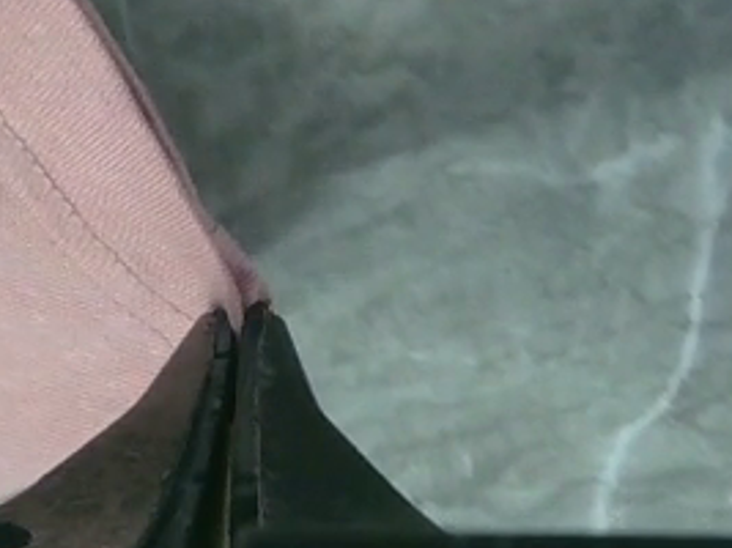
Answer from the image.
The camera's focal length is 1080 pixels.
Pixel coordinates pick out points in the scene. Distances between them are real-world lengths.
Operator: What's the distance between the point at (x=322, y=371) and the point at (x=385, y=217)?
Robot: It comes to 3.7 cm.
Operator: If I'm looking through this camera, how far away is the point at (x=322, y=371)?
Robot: I'd estimate 19.6 cm.
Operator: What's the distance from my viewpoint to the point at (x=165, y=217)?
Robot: Its depth is about 16.7 cm.
